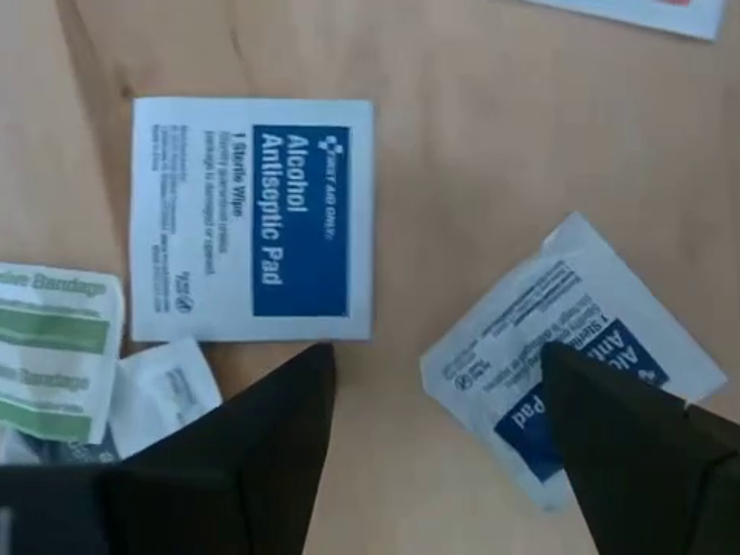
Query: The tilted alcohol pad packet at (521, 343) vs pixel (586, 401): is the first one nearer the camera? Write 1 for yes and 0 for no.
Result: 0
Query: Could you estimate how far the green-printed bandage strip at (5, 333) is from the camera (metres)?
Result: Depth: 0.110 m.
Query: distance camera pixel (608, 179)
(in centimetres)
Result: Maybe 10.2 cm.
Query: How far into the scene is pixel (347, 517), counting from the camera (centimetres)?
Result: It's roughly 11.3 cm from the lens.
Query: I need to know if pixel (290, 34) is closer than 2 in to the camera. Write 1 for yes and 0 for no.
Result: 0
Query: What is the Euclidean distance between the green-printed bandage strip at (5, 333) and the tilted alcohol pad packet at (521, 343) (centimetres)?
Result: Approximately 11.1 cm.
